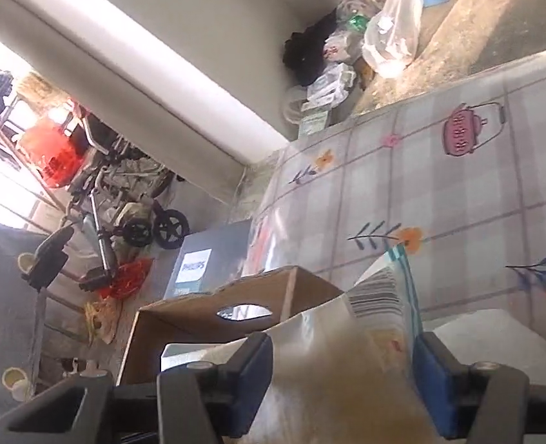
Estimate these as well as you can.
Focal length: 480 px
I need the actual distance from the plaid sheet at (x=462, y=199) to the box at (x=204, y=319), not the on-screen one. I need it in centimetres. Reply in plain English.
Just about 31.0 centimetres.
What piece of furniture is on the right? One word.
Table
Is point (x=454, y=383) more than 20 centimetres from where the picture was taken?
no
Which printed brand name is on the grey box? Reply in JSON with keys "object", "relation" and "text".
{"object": "grey box", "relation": "has on it", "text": "PHILIPS"}
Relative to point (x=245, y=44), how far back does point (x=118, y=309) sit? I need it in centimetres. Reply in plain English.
Around 55.4 centimetres, I think.
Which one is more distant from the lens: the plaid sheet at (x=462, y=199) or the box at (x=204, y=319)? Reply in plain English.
The box is deeper.
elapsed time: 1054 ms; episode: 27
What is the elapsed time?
The elapsed time is 1054 ms.
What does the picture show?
A tilted view shows black gripper fingers near a pale plastic packet and an open cardboard box, beside a surface with a checked, patterned cover, with wheeled items and bags in the background.
